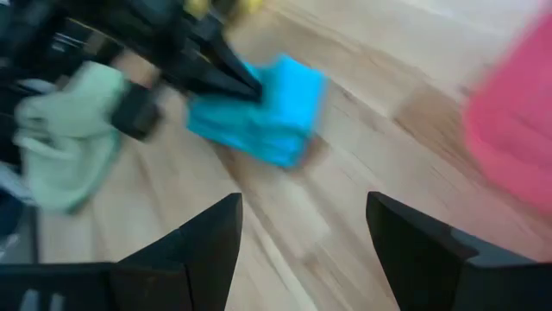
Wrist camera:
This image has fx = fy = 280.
Prompt: Where along the depth axis is pixel (427,41), counting from the camera? No need to be exact.
Response: Approximately 9 inches

Prompt: farther from camera: pixel (448,19) or pixel (482,250)?
Response: Pixel (448,19)

Prompt: How far into the scene is pixel (493,131), counting from the camera? No need to be exact.
Response: Approximately 7 inches

Prompt: What's the z-distance of pixel (155,52) from the camera? No need to be exact.
Response: Approximately 9 inches

Prompt: Give the depth of pixel (285,157) relative to the camera. No need to be exact.
Response: Approximately 9 inches

Prompt: depth of pixel (323,198)
No need to be exact.
Response: Approximately 9 inches

Prompt: Measure how far pixel (427,41) and pixel (155,52) are from each other. No need to be exact.
Response: Approximately 9 inches

Prompt: Please give distance of pixel (323,198) from pixel (482,250). No need to be exact.
Response: Approximately 6 inches

